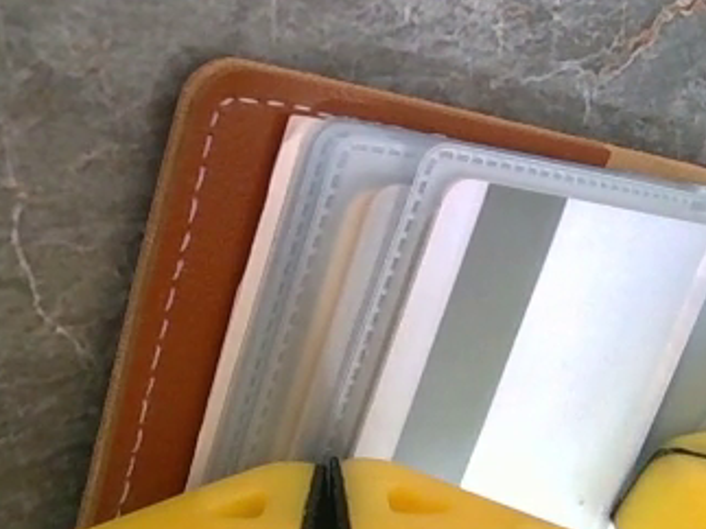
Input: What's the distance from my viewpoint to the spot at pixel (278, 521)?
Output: approximately 7.6 cm
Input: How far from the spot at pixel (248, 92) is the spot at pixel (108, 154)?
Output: approximately 1.4 cm
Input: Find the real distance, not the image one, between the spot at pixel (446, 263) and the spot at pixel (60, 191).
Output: approximately 4.1 cm
